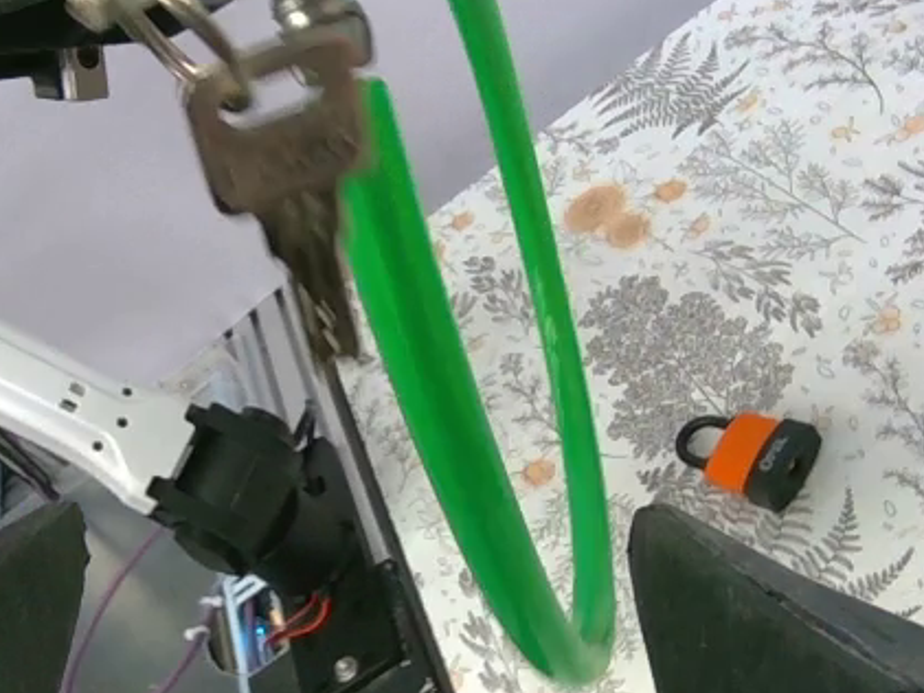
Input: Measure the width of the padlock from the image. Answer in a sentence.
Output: It measures about 4.2 centimeters.
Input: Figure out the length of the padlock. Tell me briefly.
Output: About 7.1 centimeters.
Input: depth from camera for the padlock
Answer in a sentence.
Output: It's about 46.9 centimeters away.
